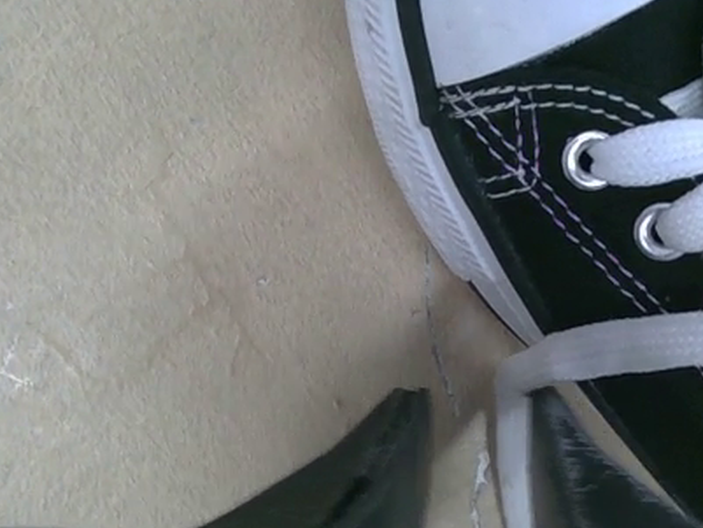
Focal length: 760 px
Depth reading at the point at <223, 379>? 15.1 cm.
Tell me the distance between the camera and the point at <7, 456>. 14.6 cm.
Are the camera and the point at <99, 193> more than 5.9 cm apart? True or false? True.
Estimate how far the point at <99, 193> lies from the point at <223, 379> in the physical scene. 4.0 cm.
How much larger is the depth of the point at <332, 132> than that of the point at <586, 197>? 3.2 cm.
